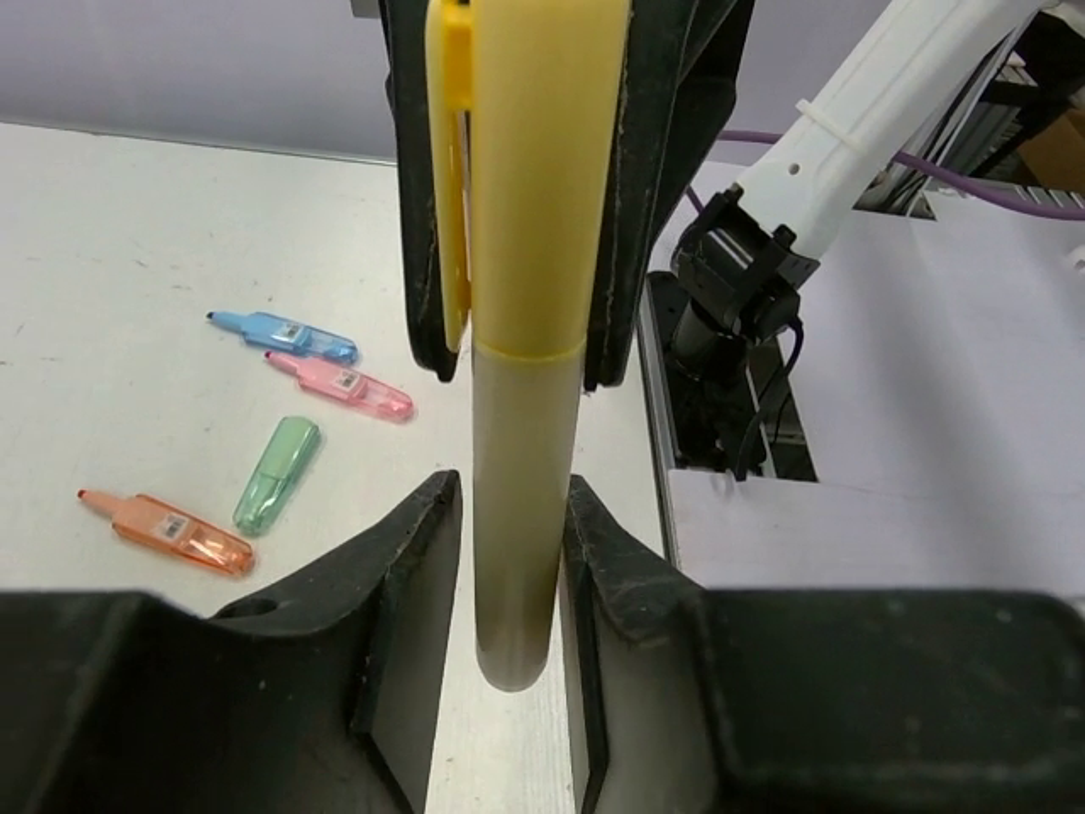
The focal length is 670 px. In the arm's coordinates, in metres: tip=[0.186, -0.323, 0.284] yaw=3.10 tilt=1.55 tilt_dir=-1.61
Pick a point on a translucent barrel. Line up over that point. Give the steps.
Translucent barrel: at (517, 511)
Spot straight below the gripper: (457, 747)
Offset right in the image ≈ -0.001 m
Offset up in the image ≈ -0.029 m (measured parallel to the ground, though from here the point appears above the landing spot)
Image right, in the arm's axes = (cos(yaw), sin(yaw)) = (cos(3.10), sin(3.10)) = (-0.999, 0.042)
Image up, in the arm's axes = (-sin(yaw), cos(yaw)) = (-0.042, -0.999)
Move = offset right × image right + offset up × image up = -0.001 × (-0.999, 0.042) + (-0.029) × (-0.042, -0.999) = (0.002, 0.029) m
Goal = tip + move = (0.186, -0.323) + (0.002, 0.029) = (0.188, -0.294) m
Distance to move = √(0.002² + 0.029²) = 0.029 m
Lined up to begin with (within 0.02 m)? 0.029 ≥ 0.02, so no
